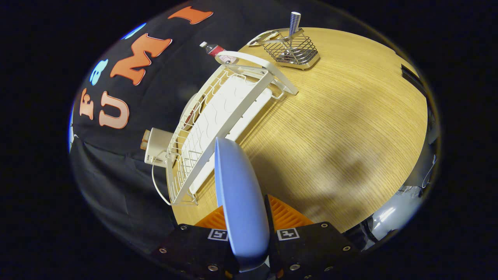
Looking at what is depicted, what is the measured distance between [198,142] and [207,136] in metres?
0.051

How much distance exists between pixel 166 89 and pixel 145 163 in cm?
63.0

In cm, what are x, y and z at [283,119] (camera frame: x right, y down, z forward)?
(5.1, -4.8, 19.8)

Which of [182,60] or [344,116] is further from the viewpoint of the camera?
[182,60]

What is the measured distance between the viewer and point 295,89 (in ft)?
0.601

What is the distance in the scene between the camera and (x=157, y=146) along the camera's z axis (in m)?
0.430

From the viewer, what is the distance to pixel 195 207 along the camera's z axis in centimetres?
30.5

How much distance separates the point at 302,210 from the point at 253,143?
0.489 feet

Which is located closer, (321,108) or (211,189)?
(321,108)

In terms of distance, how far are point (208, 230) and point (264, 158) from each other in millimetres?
151

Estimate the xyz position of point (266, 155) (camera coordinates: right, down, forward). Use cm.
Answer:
(2.3, 1.8, 19.9)

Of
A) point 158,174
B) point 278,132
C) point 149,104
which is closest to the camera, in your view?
point 278,132

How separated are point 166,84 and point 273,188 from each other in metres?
0.734

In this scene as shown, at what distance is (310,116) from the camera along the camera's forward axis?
16.7cm

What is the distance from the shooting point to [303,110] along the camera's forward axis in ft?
0.581

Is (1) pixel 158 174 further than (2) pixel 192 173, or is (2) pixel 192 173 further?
(1) pixel 158 174

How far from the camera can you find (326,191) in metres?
0.122

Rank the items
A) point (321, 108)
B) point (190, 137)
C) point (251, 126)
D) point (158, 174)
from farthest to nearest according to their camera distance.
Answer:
point (158, 174) > point (190, 137) > point (251, 126) > point (321, 108)

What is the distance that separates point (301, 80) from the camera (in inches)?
7.78

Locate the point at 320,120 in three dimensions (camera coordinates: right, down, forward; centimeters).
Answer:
(9.4, -3.9, 15.4)

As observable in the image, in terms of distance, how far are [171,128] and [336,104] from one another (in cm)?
86.6

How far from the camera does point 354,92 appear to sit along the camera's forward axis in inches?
4.93

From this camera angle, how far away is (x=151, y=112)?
22.01 inches
